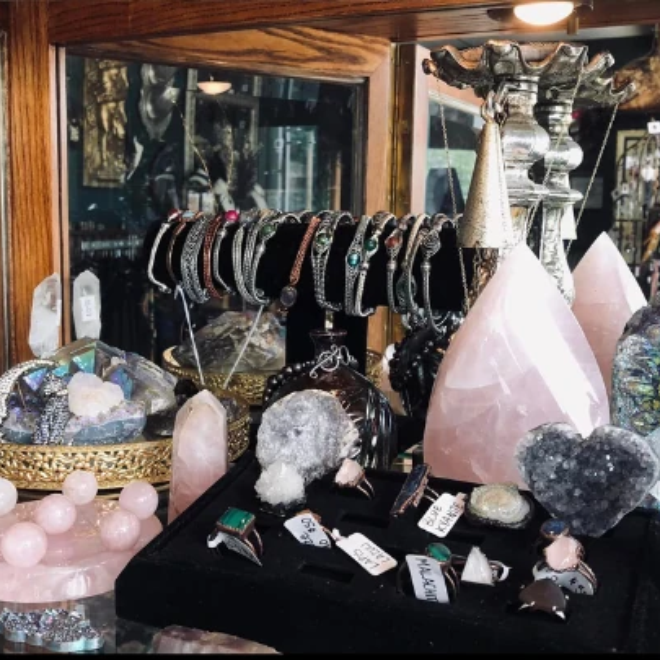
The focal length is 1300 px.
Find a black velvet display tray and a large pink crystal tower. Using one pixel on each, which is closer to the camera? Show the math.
Black velvet display tray: pixel (375, 605), depth ≈ 64.5 cm
Large pink crystal tower: pixel (510, 377), depth ≈ 79.8 cm
Compare the depths: 64.5 < 79.8
Closer to the camera: black velvet display tray
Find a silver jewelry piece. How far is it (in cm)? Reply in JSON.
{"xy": [367, 256], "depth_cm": 95.1}
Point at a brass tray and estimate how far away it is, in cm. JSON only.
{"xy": [56, 455], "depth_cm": 86.6}
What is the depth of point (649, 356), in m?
0.81
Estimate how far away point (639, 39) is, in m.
1.01
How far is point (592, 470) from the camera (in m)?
0.70
